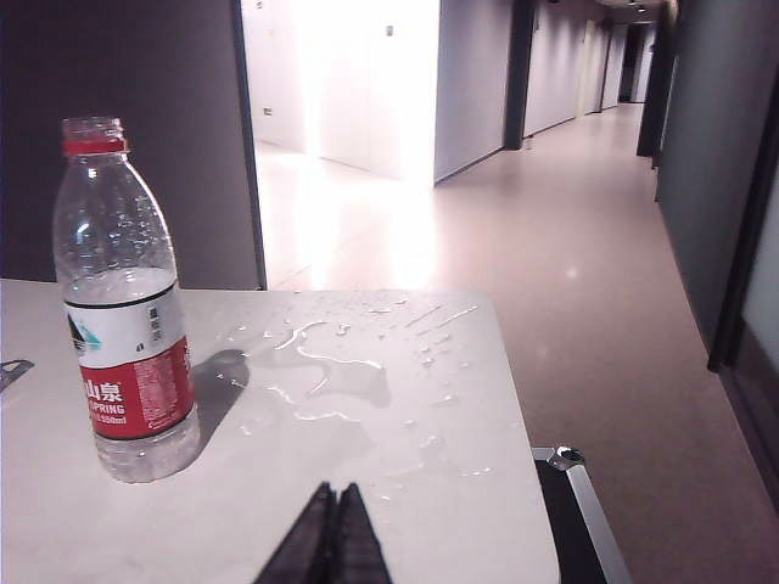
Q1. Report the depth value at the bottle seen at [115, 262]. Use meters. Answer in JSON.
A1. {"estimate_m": 0.317}

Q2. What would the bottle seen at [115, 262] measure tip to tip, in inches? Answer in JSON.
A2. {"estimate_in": 9.0}

